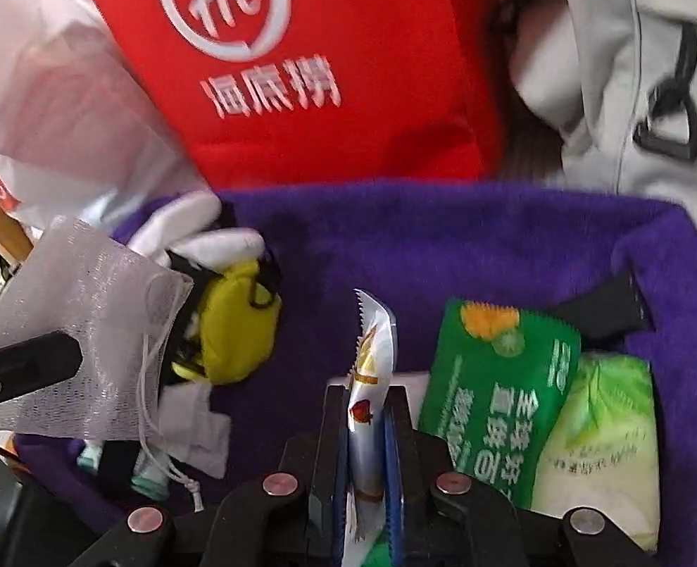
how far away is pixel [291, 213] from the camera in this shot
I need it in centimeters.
25.0

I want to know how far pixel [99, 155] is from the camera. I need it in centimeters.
29.1

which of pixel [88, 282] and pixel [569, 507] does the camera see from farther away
pixel [88, 282]

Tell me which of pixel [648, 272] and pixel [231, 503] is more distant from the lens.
pixel [648, 272]

